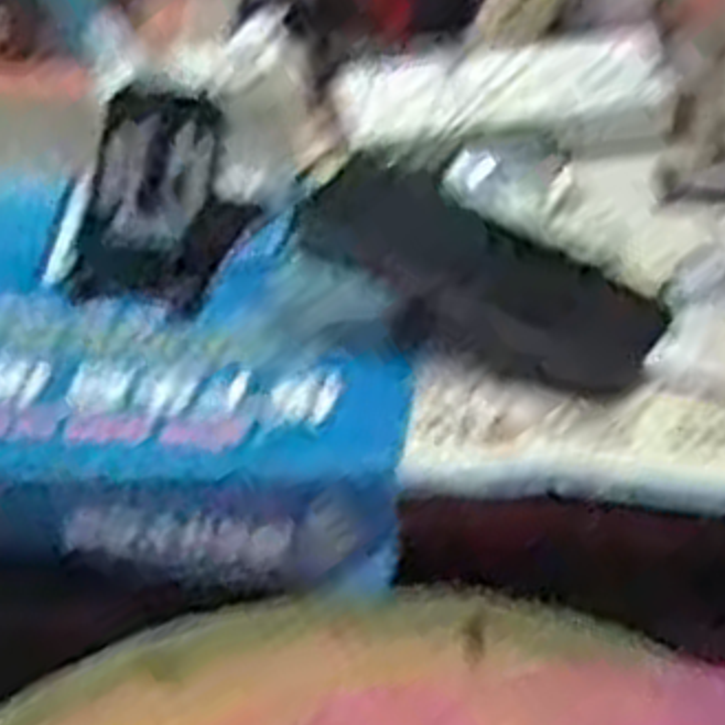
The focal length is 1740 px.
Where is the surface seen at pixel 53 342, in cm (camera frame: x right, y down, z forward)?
(-13.6, -0.9, 76.2)

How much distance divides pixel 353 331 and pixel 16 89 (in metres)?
0.259

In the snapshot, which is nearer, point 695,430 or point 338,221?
point 695,430

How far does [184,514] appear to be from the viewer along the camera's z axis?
27.80 inches

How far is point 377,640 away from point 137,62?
326 mm

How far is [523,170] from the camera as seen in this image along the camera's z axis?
33.84 inches

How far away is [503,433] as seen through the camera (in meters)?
0.711

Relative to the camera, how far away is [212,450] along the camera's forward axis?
711 millimetres

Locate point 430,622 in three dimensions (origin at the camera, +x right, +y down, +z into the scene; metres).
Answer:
(0.028, 0.105, 0.700)

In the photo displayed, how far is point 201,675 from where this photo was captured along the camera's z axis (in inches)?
27.96

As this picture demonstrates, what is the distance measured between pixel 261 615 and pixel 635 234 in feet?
0.883

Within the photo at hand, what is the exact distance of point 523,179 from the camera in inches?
33.80

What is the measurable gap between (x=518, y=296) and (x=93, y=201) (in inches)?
8.11

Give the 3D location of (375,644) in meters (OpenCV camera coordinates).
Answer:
(0.006, 0.113, 0.692)

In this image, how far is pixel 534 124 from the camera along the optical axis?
2.828 ft

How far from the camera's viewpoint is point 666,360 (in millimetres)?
732

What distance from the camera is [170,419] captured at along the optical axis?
725mm

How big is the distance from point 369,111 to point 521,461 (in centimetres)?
26.8
